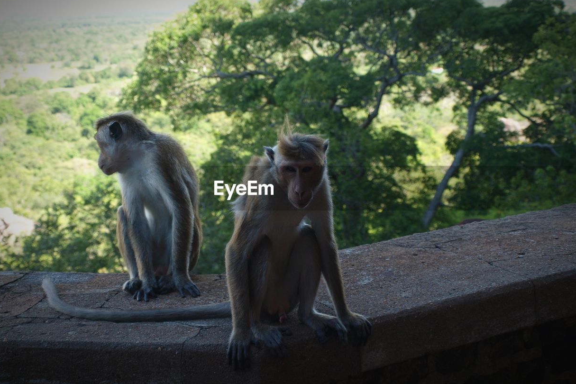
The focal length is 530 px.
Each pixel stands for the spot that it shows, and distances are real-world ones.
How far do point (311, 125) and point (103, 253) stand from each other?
4760 millimetres

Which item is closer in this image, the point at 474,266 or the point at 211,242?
the point at 474,266

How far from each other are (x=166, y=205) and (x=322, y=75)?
27.2ft

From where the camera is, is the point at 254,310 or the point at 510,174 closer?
the point at 254,310

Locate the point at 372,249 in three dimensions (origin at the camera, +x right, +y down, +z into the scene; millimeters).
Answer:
(629, 429, 3983)

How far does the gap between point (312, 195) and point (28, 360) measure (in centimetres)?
158

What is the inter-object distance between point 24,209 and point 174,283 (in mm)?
10347

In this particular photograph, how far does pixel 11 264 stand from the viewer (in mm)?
9511

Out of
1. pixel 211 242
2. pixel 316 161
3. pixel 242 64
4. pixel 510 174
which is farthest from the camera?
pixel 242 64

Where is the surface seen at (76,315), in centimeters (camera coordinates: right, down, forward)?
(-116, 68, 295)

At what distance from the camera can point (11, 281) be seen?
12.1 ft

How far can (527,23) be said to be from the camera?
12.3 m

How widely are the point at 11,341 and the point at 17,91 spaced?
15984 mm

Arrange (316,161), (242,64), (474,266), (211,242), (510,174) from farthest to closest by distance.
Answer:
(242,64)
(510,174)
(211,242)
(474,266)
(316,161)

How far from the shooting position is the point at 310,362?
252 cm

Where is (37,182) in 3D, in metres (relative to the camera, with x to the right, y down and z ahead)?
(-6.25, -0.24, 13.36)

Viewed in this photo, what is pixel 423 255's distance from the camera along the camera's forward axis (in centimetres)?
371

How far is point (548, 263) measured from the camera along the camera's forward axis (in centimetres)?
323

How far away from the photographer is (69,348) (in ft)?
8.29

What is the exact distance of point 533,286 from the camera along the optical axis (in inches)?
116

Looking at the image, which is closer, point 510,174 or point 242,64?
point 510,174

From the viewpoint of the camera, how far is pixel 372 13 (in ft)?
41.4

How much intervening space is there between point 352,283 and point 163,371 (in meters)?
1.28
